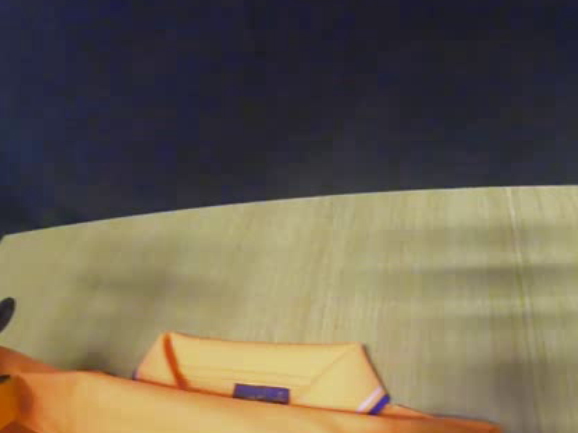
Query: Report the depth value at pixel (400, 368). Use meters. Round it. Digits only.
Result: 0.23
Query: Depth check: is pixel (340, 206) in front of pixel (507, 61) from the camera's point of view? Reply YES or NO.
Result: NO.
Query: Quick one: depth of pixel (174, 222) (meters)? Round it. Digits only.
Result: 0.42
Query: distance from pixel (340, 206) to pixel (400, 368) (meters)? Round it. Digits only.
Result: 0.17
